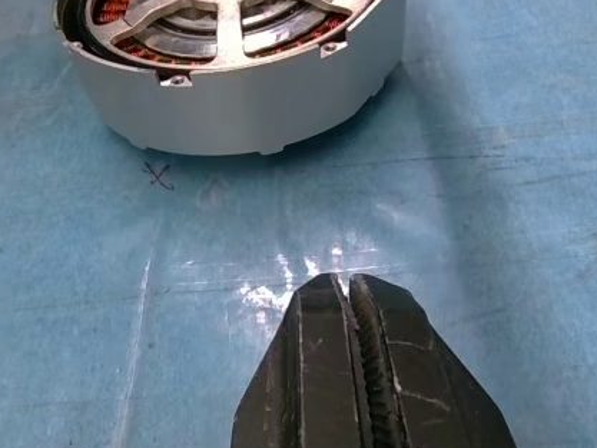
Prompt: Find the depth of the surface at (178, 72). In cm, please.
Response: 12.8 cm.

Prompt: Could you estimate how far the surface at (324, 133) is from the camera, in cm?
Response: 15.9 cm.

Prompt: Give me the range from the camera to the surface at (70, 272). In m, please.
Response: 0.140 m.

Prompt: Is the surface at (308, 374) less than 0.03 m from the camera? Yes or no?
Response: No.

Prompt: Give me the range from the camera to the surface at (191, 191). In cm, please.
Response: 15.3 cm.

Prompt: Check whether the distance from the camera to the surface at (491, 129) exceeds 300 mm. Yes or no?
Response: No.

